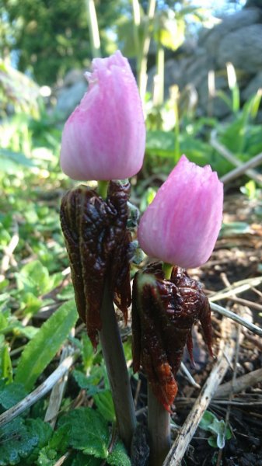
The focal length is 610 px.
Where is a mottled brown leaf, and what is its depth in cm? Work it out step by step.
Position in the image: (98, 250)
Opposite edges: (93, 189), (96, 345)
Size in pixels = √((96 − 93)² + (345 − 189)²) = 156 px
Actual size ≈ 5.2 cm
Distance = focal length × actual size / size in pixels = 610 × 5.2 / 156 = 20.3 cm
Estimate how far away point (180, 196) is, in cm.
19.8
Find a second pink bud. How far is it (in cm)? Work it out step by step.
Position in the image: (183, 217)
Opposite edges: (167, 262), (201, 167)
Size in pixels = √((201 − 167)² + (262 − 167)²) = 101 px
Actual size ≈ 3.3 cm
Distance = focal length × actual size / size in pixels = 610 × 3.3 / 101 = 19.9 cm
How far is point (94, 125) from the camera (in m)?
0.192
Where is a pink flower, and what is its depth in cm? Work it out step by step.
Position in the image: (106, 125)
Opposite edges: (95, 178), (120, 52)
Size in pixels = √((120 − 95)² + (178 − 52)²) = 128 px
Actual size ≈ 4.1 cm
Distance = focal length × actual size / size in pixels = 610 × 4.1 / 128 = 19.5 cm
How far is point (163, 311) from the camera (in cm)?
21.0
